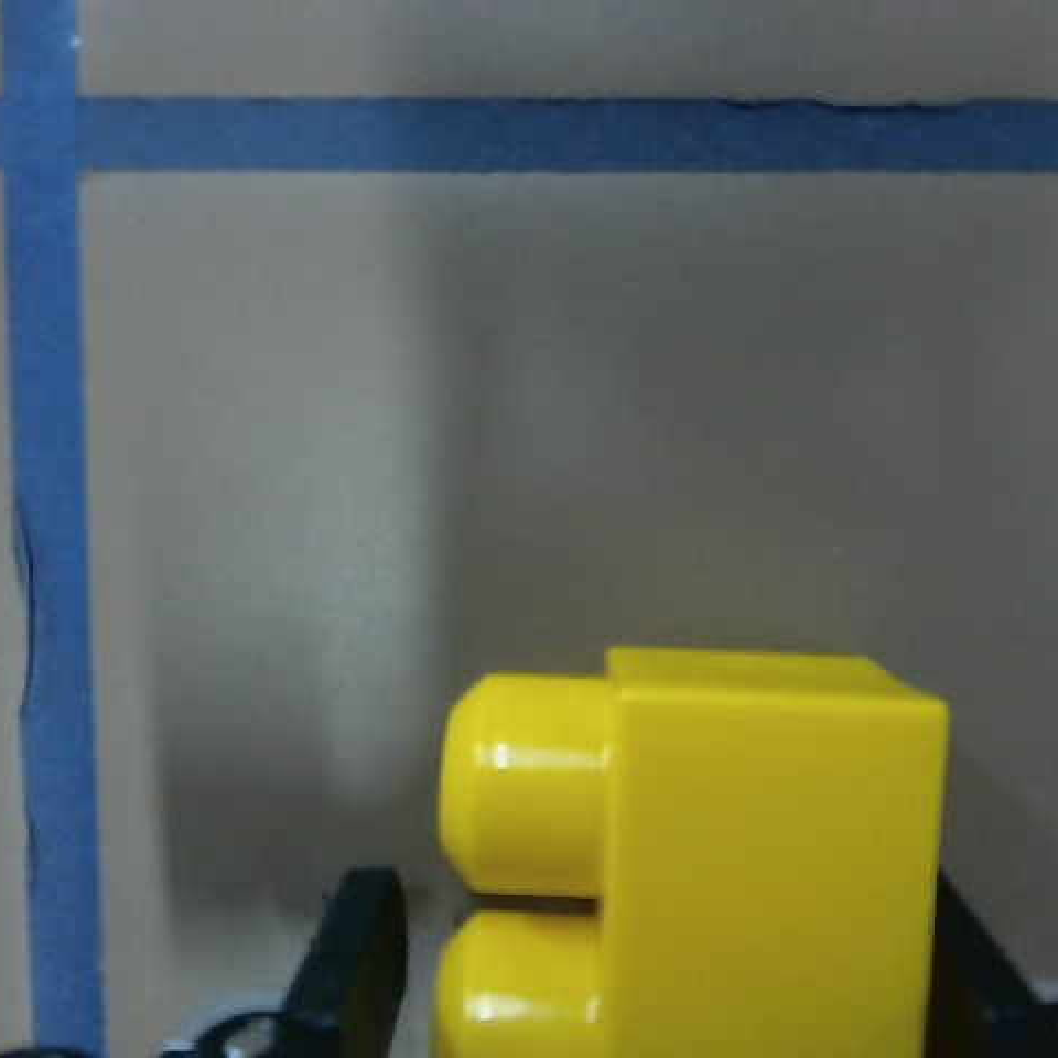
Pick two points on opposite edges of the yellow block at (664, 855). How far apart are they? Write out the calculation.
Actual size: about 5.6 cm
Opposite edges: (448, 850), (935, 863)
Size in pixels = sqrt((935 - 448)^2 + (863 - 850)^2) = 487 px
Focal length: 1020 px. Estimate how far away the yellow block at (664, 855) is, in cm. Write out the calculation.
Distance from the camera = focal length * actual size / size in pixels = 1020 * 5.6 / 487 = 11.7 cm
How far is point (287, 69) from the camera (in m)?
0.140
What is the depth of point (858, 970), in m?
0.116
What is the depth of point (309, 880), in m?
0.147
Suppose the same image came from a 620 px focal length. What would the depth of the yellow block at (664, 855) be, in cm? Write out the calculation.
Distance from the camera = focal length * actual size / size in pixels = 620 * 5.6 / 487 = 7.1 cm
